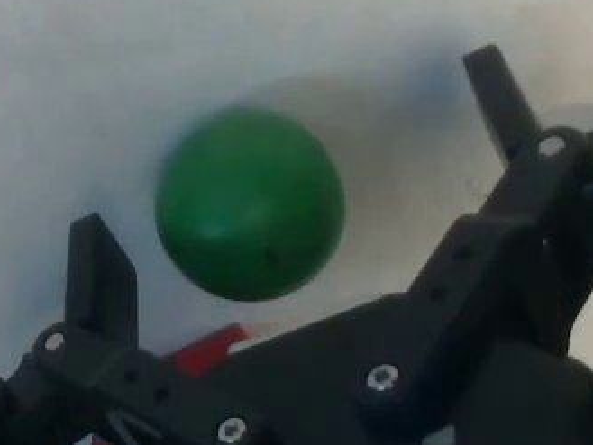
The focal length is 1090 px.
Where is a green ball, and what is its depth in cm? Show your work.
Pixel: (251, 200)
Edge pixels: (184, 140), (316, 272)
Size in pixels = √((316 − 184)² + (272 − 140)²) = 187 px
Physical size ≈ 4.2 cm
Depth = focal length × physical size / size in pixels = 1090 × 4.2 / 187 = 24.5 cm
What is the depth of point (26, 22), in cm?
24.8
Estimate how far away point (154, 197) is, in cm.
27.8
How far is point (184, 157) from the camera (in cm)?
24.4
